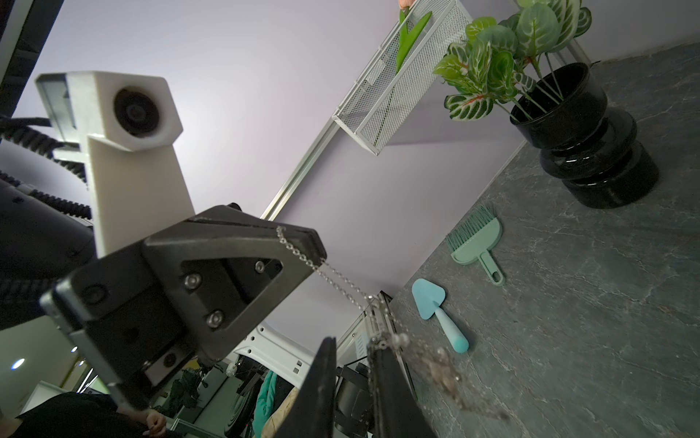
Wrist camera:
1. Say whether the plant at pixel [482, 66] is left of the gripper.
No
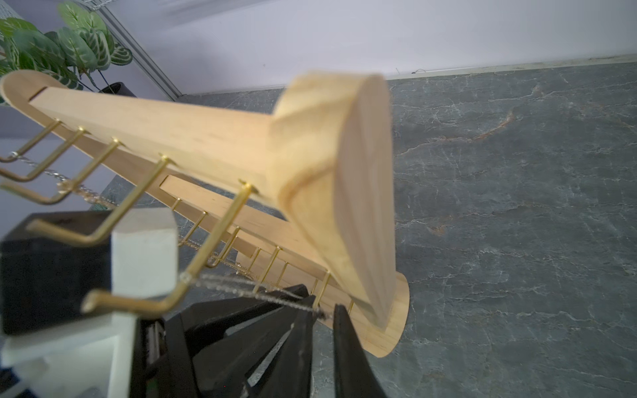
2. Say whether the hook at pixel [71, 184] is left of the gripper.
Yes
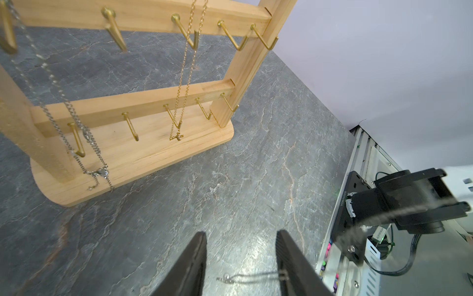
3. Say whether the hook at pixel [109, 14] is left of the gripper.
Yes
